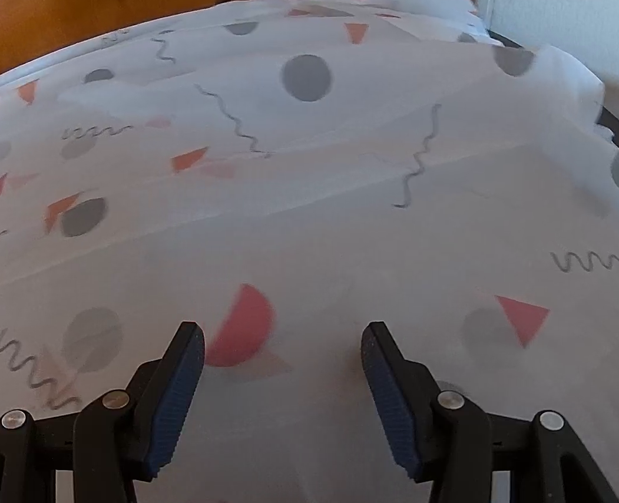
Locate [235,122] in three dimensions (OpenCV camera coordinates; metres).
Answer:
(-0.047, -0.083, 0.219)

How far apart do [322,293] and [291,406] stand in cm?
4.7

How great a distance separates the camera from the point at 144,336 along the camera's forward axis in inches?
5.09

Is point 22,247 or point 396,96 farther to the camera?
point 396,96

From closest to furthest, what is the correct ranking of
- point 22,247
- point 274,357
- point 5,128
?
point 274,357 → point 22,247 → point 5,128

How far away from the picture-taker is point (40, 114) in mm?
233

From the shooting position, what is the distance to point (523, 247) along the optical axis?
15.5cm

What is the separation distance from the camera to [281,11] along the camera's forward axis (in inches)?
13.26

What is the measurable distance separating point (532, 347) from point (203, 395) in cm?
12.8

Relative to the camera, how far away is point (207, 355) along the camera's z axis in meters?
0.125

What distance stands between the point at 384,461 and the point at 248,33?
0.990 ft

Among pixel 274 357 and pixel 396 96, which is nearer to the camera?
pixel 274 357

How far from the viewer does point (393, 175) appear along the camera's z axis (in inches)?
7.18

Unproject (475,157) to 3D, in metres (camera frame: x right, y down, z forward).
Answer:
(0.098, -0.053, 0.191)

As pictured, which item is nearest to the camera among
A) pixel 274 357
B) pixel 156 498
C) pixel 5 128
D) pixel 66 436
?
pixel 66 436

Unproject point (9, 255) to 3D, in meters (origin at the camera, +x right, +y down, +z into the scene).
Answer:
(-0.168, 0.005, 0.153)

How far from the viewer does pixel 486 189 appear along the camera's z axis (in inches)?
6.98

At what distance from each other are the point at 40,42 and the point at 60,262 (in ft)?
1.117

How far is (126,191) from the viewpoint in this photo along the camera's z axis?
18.2 cm

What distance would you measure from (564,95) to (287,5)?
30.4 cm

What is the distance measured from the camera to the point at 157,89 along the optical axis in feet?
0.734

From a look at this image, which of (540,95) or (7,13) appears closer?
(540,95)

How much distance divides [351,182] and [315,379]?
101 millimetres
